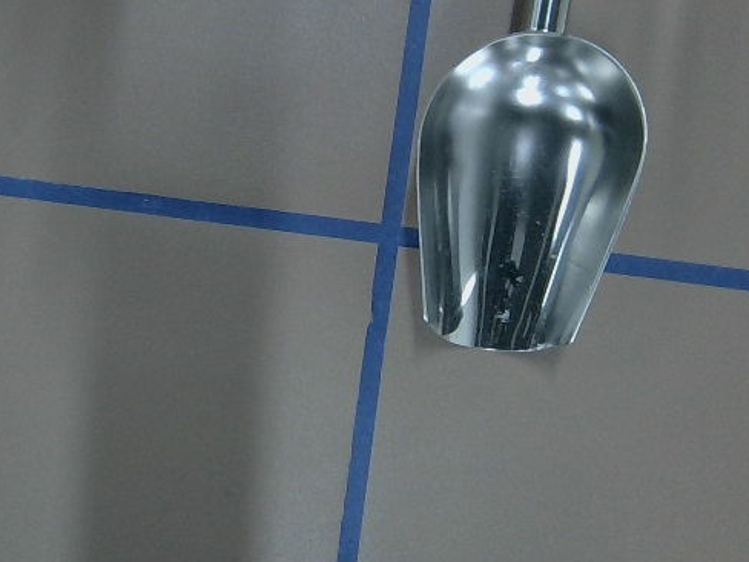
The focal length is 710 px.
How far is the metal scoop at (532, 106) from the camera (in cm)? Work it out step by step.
Real size ≈ 9.1 cm
Endpoints: (443, 78), (645, 142)
Size in pixels = √((645 - 443)² + (142 - 78)²) = 212 px
Depth = focal length × real size / size in pixels = 710 × 9.1 / 212 = 30.5 cm
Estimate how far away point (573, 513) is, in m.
0.348
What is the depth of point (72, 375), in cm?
36.1
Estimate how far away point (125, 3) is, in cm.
36.3
